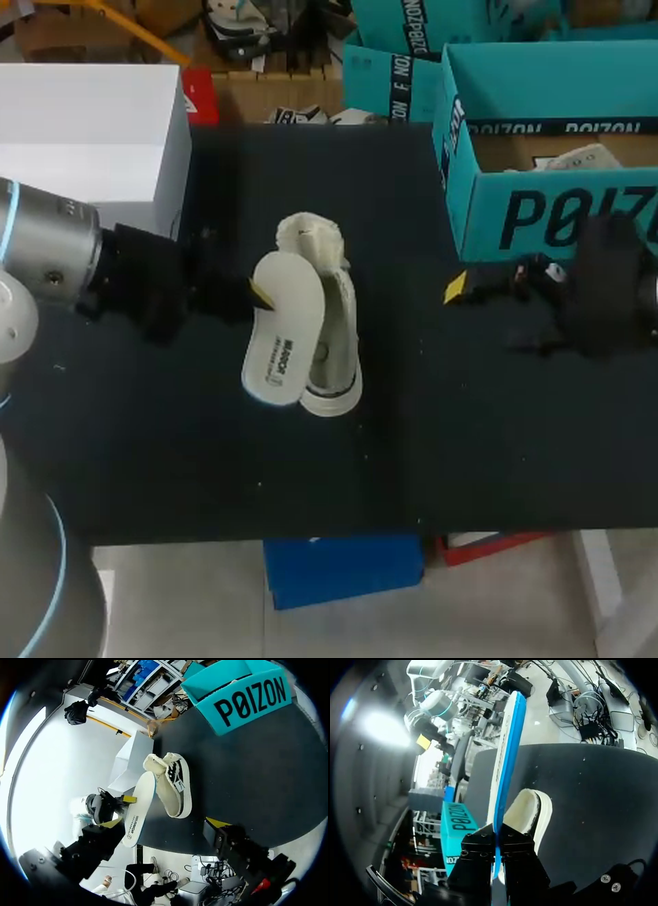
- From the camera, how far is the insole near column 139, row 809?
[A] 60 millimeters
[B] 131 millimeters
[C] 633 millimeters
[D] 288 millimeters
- D
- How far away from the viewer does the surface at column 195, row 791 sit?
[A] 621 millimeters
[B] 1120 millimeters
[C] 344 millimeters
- C
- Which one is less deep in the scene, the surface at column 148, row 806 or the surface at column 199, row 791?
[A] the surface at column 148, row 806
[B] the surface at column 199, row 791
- A
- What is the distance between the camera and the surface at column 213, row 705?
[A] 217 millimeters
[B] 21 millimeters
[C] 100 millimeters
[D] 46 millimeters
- A
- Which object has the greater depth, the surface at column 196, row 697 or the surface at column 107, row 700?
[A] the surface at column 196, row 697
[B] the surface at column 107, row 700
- B
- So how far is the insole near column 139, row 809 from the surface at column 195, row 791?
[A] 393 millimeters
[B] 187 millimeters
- B
